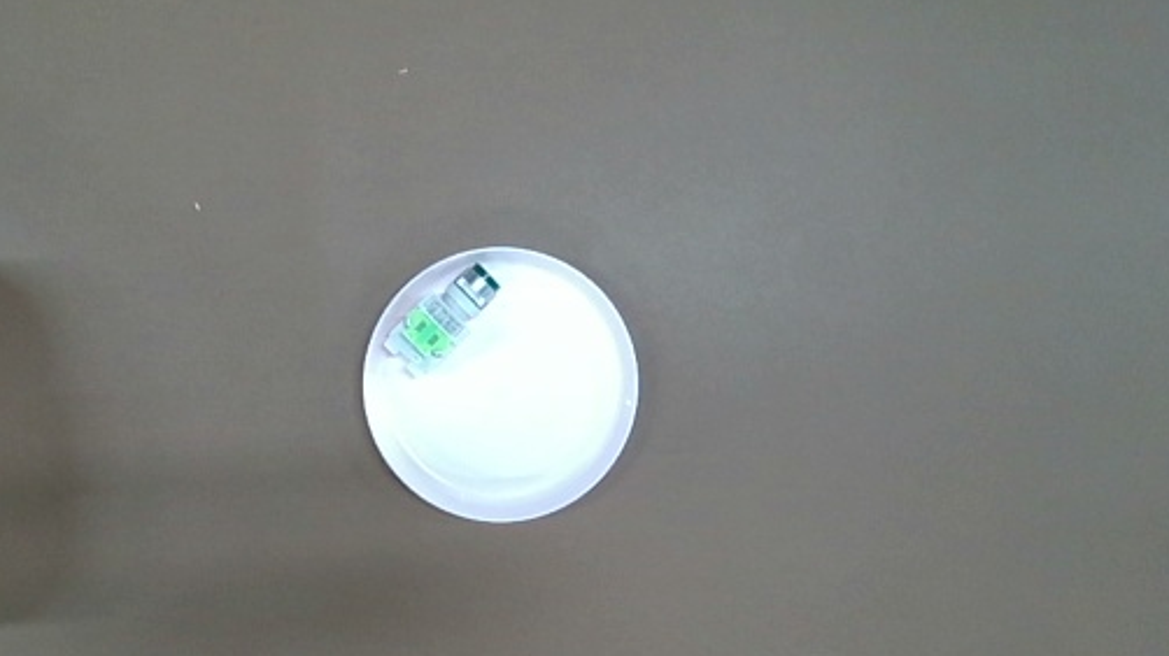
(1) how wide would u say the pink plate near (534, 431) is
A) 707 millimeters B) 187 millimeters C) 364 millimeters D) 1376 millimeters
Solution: B) 187 millimeters
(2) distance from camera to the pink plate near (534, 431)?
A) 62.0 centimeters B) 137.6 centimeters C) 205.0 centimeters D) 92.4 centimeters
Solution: A) 62.0 centimeters
